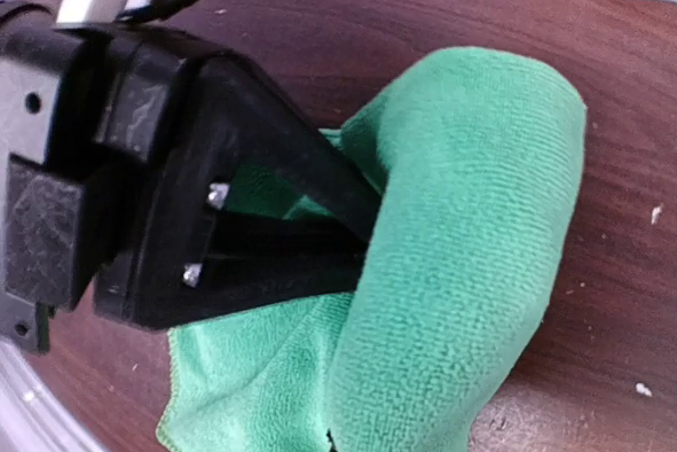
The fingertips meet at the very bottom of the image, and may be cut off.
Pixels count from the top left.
How much distance separates the camera from the green towel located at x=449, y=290?
0.071 metres
In gripper terms, how much left/right and up/down until the tool tip points at the green towel?
0.013 metres right / 0.049 metres up
